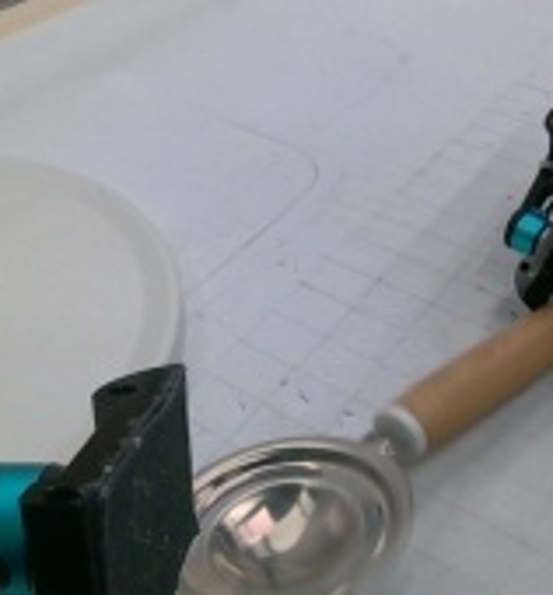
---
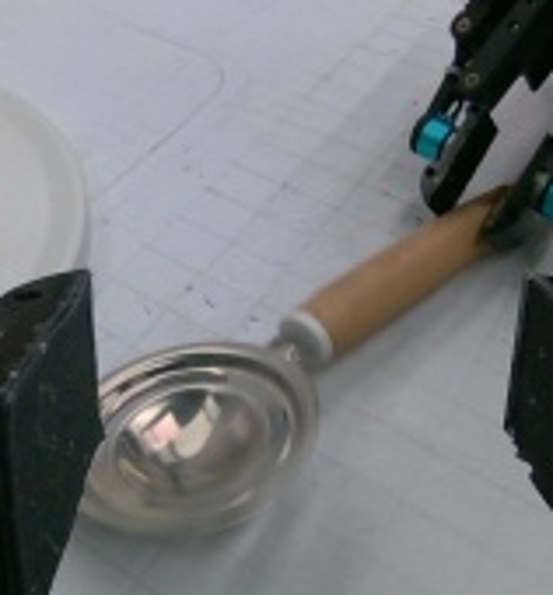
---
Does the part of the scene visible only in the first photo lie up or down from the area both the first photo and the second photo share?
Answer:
up
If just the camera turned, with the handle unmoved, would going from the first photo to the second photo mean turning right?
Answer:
yes
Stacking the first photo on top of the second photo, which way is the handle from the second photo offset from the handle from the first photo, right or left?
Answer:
left
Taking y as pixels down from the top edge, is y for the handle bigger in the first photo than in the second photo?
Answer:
yes
